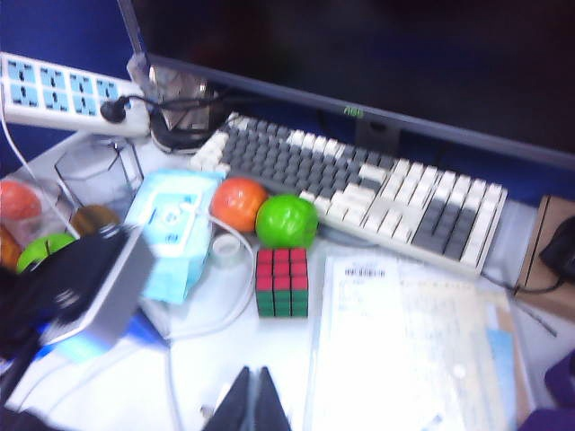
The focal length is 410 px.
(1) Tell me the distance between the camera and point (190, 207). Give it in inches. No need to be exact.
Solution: It's roughly 22 in from the lens.
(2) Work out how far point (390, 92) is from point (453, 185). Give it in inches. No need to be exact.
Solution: They're about 7 in apart.
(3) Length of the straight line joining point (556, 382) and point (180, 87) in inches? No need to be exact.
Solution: Roughly 24 in in a straight line.
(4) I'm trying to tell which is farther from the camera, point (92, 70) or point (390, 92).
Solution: It's point (92, 70).
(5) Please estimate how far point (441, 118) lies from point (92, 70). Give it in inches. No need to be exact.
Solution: 25 in
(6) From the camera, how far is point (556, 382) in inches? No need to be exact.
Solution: Looks like 16 in.
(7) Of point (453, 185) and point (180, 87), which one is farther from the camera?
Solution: I'd go with point (180, 87).
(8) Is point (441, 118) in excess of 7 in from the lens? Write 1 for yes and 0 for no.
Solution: 1
